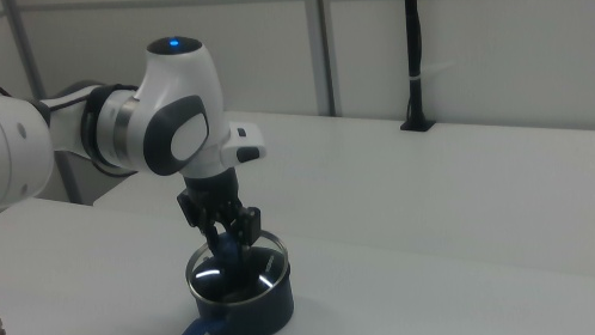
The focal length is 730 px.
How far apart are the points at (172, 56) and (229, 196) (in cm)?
22.9
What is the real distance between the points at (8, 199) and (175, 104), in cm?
26.5
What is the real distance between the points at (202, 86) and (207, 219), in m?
0.24
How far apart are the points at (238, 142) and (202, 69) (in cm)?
11.8
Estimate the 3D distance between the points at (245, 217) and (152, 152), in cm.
21.7
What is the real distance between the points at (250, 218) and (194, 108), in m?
0.21
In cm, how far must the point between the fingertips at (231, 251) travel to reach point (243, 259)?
3.5
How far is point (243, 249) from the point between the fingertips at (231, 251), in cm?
4.3
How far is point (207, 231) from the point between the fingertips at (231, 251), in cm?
5.0
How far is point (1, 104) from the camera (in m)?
0.68
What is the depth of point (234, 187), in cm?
105.3
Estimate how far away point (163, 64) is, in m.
0.89
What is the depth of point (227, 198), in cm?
104.7
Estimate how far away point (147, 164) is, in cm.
87.9
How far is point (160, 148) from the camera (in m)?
0.87
